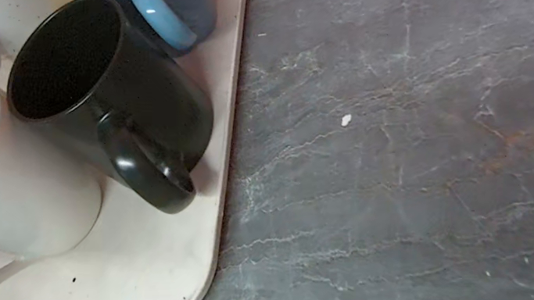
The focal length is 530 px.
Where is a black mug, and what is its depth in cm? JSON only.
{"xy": [143, 99], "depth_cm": 29.5}
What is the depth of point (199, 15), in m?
0.38
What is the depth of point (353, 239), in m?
0.28
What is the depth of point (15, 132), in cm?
29.1
